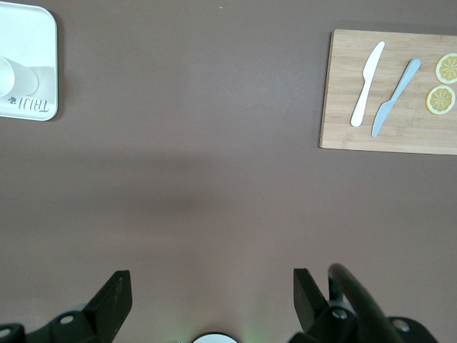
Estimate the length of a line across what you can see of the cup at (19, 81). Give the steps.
Real size ≈ 6.1 cm
Opposite edges: (19, 63), (19, 95)
Size in the image = 95 - 63 = 32 px
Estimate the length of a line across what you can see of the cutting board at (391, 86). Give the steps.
Real size ≈ 23.8 cm
Opposite edges: (388, 150), (394, 33)
Size in the image = sqrt((394 - 388)^2 + (150 - 33)^2) = 117 px
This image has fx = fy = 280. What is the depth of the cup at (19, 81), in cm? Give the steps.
Distance = focal length * real size / size in the image = 280 * 6.1 / 32 = 53.4 cm
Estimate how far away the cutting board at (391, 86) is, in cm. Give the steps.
Distance = focal length * real size / size in the image = 280 * 23.8 / 117 = 57.0 cm
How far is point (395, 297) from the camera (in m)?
0.675
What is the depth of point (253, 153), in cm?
60.4
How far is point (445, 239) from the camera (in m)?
0.647
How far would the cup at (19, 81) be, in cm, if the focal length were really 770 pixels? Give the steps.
Distance = focal length * real size / size in the image = 770 * 6.1 / 32 = 146.8 cm
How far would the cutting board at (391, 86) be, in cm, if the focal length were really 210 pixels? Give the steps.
Distance = focal length * real size / size in the image = 210 * 23.8 / 117 = 42.7 cm
